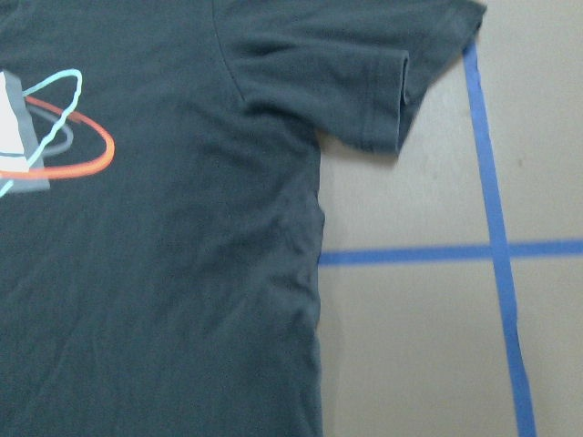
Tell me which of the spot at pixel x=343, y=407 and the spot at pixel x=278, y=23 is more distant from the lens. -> spot at pixel x=278, y=23
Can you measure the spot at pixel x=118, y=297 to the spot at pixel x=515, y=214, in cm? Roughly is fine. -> 27
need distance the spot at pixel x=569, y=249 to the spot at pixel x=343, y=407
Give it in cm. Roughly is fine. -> 17
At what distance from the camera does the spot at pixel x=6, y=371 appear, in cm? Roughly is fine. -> 28
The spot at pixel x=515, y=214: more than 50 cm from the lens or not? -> No.
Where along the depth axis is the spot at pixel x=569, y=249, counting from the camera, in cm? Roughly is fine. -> 26
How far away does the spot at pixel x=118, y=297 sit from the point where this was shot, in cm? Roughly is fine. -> 29
